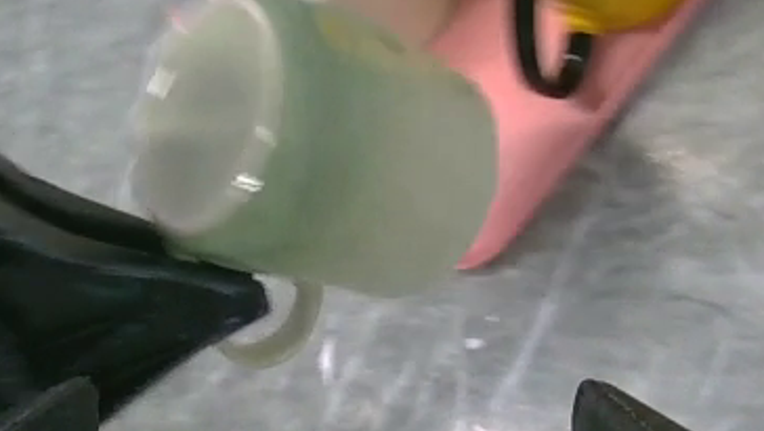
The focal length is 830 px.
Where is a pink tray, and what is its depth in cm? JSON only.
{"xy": [546, 133], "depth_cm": 36.9}
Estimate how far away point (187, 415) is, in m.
0.504
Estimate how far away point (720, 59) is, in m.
0.329
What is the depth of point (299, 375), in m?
0.456
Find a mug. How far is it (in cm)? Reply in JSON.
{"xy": [313, 150], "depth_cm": 22.3}
